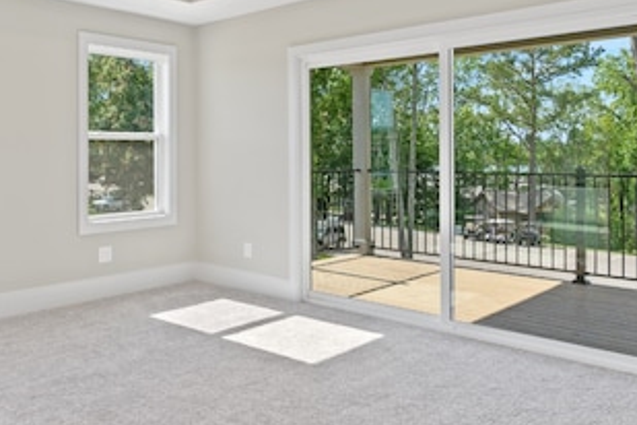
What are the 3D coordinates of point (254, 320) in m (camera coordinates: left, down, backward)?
(0.47, 0.75, -4.63)

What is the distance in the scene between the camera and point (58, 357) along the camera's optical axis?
142 inches

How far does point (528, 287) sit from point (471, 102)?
122 centimetres

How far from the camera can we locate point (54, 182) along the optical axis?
15.3ft

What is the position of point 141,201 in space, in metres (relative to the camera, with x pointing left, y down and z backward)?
(1.55, -0.10, -5.52)

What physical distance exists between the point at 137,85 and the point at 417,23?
7.79 ft

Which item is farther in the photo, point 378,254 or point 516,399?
point 378,254

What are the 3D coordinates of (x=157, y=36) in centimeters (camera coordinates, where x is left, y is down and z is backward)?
(139, -153, -539)

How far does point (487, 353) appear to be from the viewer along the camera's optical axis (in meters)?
4.20

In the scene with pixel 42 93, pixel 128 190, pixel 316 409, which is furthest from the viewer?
pixel 128 190

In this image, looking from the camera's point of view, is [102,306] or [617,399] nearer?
[617,399]

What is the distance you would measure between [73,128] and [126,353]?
6.30 ft

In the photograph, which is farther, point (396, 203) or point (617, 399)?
point (396, 203)

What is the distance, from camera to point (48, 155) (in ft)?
15.0

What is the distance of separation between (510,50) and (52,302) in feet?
11.8

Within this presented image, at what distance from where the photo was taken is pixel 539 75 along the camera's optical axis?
4240 mm

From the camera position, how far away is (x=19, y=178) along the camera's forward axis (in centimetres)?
440

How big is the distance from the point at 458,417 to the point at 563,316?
4.77 feet

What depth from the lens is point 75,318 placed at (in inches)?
175

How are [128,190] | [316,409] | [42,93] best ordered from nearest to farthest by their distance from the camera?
1. [316,409]
2. [42,93]
3. [128,190]

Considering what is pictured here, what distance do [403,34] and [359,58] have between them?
1.44 ft

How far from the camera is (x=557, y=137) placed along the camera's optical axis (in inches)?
166

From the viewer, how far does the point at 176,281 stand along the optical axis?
570cm
